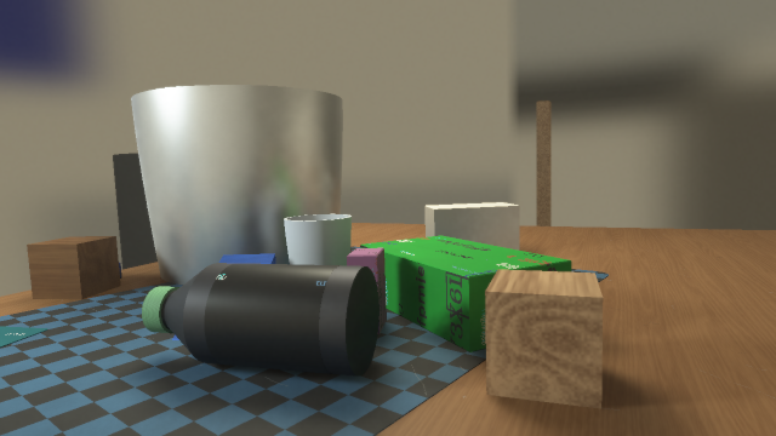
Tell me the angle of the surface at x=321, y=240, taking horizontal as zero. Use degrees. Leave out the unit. 86
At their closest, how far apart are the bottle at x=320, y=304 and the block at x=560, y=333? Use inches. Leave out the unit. 2.8
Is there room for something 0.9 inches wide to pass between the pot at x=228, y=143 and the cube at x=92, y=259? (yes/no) Yes
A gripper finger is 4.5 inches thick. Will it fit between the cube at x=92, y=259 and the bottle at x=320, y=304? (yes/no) Yes
